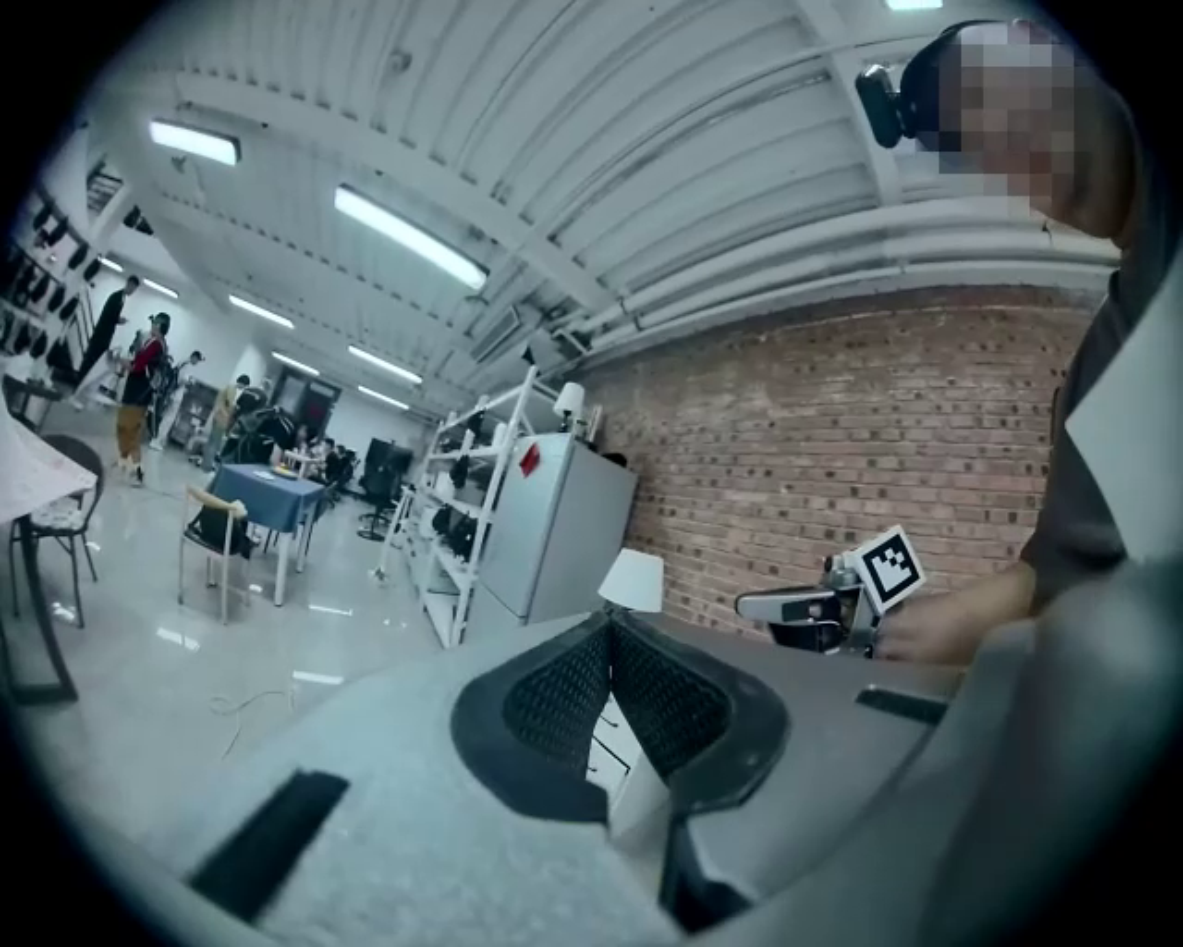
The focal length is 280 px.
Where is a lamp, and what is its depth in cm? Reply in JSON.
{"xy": [633, 583], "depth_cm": 85.4}
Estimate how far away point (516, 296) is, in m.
2.248
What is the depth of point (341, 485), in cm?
418.6
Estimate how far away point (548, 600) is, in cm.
120.8
